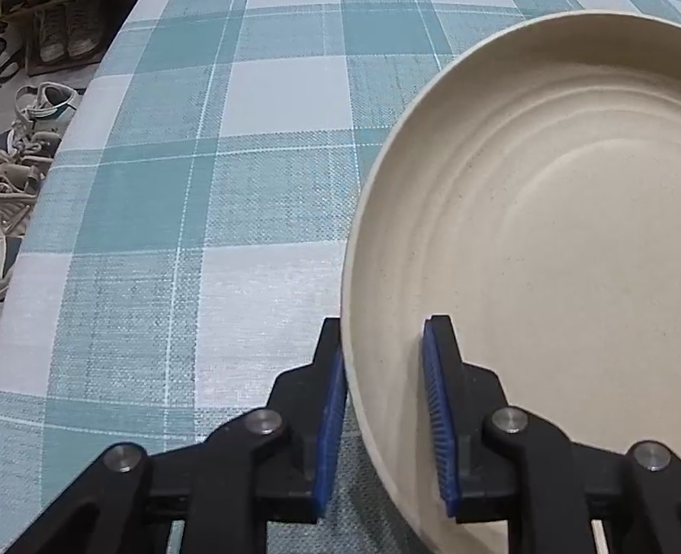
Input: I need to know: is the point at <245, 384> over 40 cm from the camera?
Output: No
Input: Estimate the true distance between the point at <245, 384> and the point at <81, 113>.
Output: 21.7 cm or so.
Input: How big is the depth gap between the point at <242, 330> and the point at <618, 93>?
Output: 4.6 cm farther.
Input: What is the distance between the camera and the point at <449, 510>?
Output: 7.2 cm, roughly.
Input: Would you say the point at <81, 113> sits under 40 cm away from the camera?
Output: Yes
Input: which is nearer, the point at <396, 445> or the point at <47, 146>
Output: The point at <396, 445> is the nearer one.
